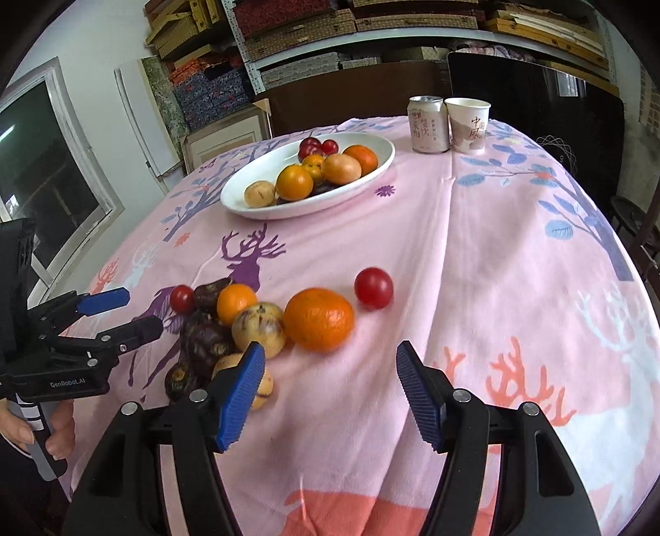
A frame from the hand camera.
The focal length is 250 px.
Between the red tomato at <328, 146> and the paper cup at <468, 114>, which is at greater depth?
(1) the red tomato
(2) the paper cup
1
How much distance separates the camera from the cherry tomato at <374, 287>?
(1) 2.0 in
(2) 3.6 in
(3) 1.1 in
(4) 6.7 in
4
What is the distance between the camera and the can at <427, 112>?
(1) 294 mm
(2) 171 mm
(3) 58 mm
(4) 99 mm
1
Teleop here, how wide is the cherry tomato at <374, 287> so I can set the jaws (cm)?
2.6 cm.
